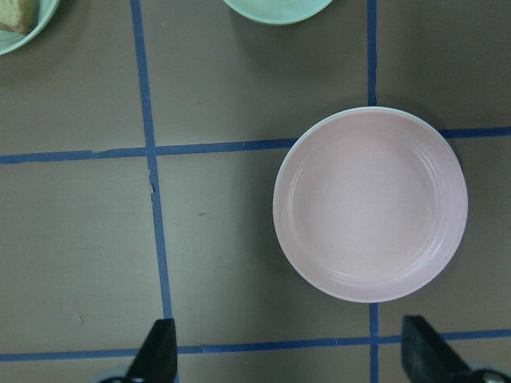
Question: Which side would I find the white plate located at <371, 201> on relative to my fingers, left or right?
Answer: right

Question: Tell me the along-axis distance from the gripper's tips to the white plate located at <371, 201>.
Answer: 0.253 metres

